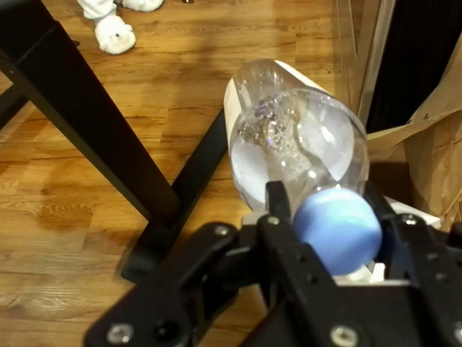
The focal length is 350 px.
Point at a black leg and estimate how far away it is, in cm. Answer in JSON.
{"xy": [24, 40], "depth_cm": 40.7}
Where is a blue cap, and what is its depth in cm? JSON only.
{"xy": [337, 225], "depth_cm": 13.4}
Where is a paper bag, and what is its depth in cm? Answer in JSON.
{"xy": [446, 112], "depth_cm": 41.6}
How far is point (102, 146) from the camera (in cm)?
57.1
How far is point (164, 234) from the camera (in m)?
0.876
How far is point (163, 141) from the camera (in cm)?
114.3
